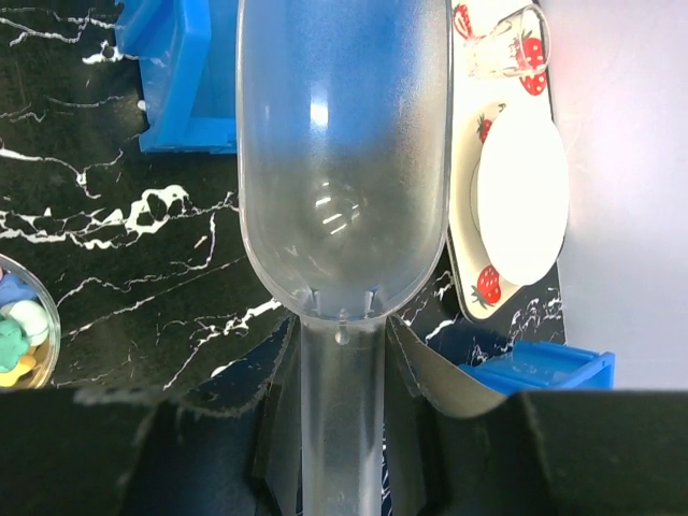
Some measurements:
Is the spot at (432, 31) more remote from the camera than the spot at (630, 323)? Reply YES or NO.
NO
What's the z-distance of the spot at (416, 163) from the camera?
approx. 11.9 cm
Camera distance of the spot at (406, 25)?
approx. 11.1 cm
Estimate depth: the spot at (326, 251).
approx. 11.7 cm
